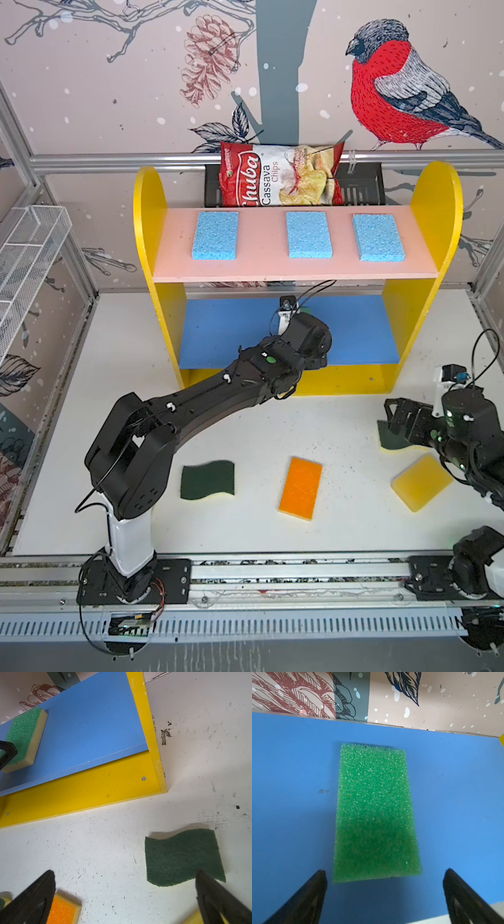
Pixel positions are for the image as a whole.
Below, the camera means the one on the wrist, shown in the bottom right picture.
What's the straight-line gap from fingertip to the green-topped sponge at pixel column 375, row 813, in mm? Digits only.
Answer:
47
